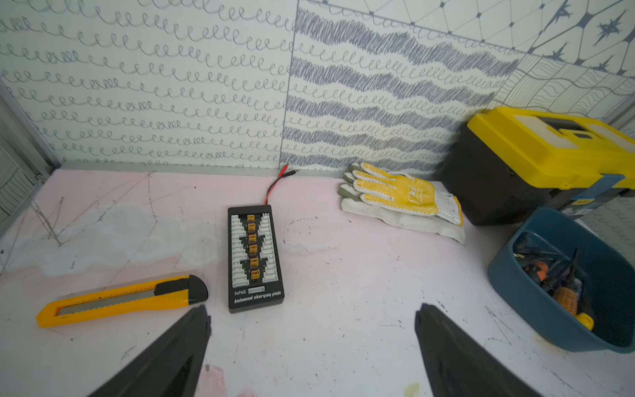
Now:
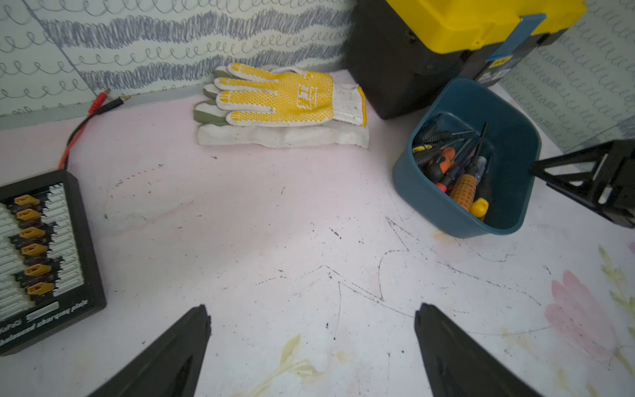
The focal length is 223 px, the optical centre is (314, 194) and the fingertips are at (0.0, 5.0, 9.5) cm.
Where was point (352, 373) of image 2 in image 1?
out of view
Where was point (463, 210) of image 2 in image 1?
[571, 316]
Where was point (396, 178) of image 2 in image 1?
[491, 275]
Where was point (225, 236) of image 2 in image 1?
[358, 279]
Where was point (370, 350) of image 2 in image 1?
out of view
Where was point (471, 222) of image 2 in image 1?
[580, 330]
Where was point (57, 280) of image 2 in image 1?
[264, 272]
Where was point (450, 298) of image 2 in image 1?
out of view
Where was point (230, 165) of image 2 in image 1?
[360, 229]
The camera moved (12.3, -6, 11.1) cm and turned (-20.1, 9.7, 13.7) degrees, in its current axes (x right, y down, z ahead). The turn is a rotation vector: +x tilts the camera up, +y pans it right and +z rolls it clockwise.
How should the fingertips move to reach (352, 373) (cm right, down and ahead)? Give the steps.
Same point in image 1: out of view, so can't triangulate
Depth ~ 22.3 cm
Right of the camera ~ 3.8 cm
Down from the camera ~ 16.9 cm
Offset = (right, down, depth) - fingertips = (3.8, 16.9, 22.3) - (0.0, 5.0, 9.5) = (3.8, 11.9, 12.8) cm
Between the fingers? no
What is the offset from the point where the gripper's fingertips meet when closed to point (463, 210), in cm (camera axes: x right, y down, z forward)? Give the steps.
Same point in image 1: (571, 316)
Lens distortion: small, but non-square pixels can throw off triangulation
Depth ~ 27.4 cm
Right of the camera ~ 18.5 cm
Down from the camera ~ 1.8 cm
Offset = (right, down, depth) - fingertips = (18.5, 1.8, 27.4) - (0.0, 5.0, 9.5) = (18.5, -3.2, 17.9) cm
Between the fingers? no
